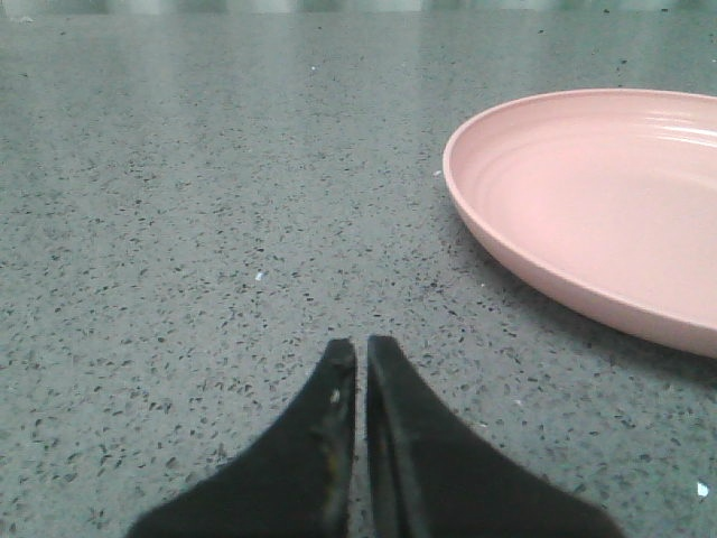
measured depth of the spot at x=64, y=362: 178 mm.
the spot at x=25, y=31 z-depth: 533 mm.
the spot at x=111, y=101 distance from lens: 377 mm.
